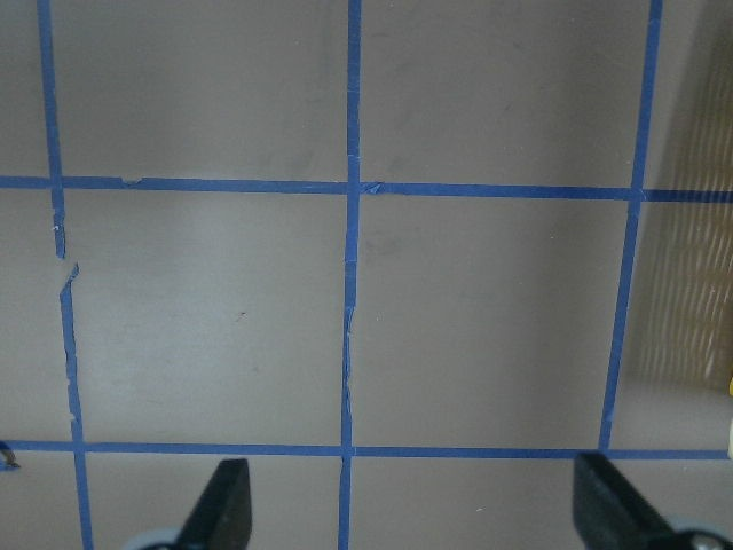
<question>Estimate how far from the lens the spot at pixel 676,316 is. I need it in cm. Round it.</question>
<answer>47</answer>
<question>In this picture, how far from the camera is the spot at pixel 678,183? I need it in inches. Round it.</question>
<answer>18</answer>
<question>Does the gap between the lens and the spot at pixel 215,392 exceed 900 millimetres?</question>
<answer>no</answer>
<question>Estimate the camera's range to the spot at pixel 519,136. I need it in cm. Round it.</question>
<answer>44</answer>
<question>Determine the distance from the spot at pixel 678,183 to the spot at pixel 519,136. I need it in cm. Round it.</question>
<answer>14</answer>
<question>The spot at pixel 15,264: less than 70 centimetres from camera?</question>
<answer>yes</answer>
